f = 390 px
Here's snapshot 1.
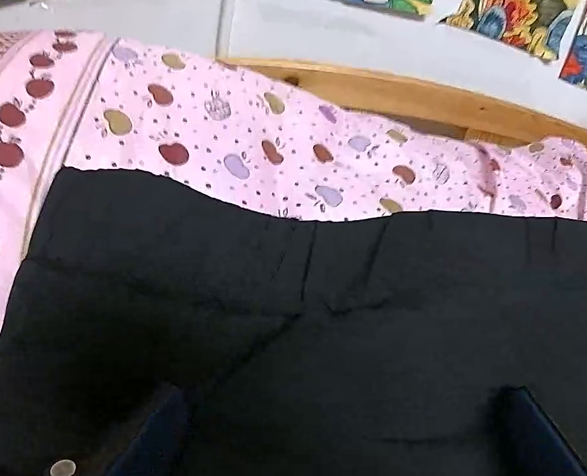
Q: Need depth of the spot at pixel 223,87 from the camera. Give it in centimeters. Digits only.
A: 27.6
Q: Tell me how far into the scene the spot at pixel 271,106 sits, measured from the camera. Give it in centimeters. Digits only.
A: 29.3
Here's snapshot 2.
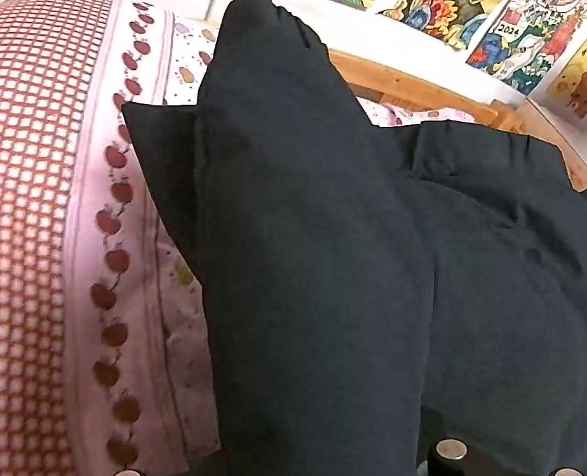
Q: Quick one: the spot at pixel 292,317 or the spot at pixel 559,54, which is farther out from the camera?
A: spot at pixel 559,54
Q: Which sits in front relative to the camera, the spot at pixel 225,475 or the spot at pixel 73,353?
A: spot at pixel 225,475
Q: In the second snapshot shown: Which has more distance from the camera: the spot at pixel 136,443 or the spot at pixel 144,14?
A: spot at pixel 144,14
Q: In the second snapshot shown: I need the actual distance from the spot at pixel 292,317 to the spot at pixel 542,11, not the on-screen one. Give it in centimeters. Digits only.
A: 98.2
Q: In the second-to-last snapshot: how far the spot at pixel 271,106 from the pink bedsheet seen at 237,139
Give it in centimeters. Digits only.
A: 5.3
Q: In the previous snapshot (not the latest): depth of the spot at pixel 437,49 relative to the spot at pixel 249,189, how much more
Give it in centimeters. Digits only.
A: 27.1
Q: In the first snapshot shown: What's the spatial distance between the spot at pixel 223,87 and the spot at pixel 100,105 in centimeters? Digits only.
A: 9.9
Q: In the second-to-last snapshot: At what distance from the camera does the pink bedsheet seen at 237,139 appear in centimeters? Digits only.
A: 25.8
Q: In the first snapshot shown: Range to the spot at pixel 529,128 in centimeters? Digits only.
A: 52.8
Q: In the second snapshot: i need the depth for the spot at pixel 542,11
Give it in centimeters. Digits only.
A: 66.0
